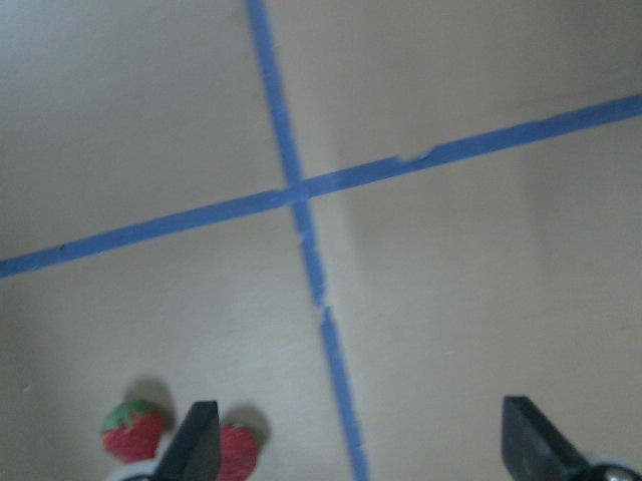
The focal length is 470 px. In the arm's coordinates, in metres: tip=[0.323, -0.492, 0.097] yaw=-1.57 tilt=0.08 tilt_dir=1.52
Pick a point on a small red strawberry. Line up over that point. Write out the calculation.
Small red strawberry: pixel (132, 428)
Spot straight below the gripper: (361, 330)
Error right in the picture ≈ -0.124 m
Error up in the picture ≈ -0.049 m
Picture right, in the arm's axes = (cos(yaw), sin(yaw)) = (cos(-1.57), sin(-1.57)) = (0.001, -1.000)
Picture up, in the arm's axes = (-sin(yaw), cos(yaw)) = (1.000, 0.001)
Move = error right × picture right + error up × picture up = -0.124 × (0.001, -1.000) + (-0.049) × (1.000, 0.001) = (-0.049, 0.124) m
Target = tip + move = (0.323, -0.492) + (-0.049, 0.124) = (0.274, -0.368) m
Distance to move = √((-0.049)² + 0.124²) = 0.133 m
Lined up already (within 0.02 m)? 0.133 ≥ 0.02, so no
